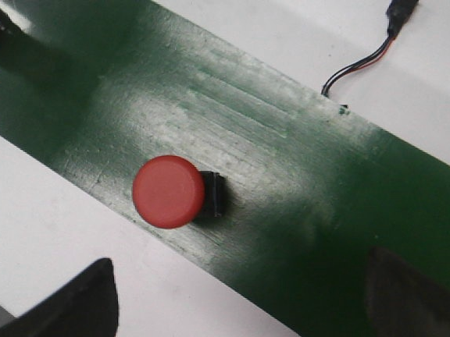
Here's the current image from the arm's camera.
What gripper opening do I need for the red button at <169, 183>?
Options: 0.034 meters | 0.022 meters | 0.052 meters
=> 0.034 meters
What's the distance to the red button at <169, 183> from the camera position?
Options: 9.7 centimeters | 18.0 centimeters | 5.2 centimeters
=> 18.0 centimeters
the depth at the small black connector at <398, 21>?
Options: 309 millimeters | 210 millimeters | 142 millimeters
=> 309 millimeters
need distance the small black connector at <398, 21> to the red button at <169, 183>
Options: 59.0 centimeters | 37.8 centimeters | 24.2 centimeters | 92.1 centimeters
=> 24.2 centimeters
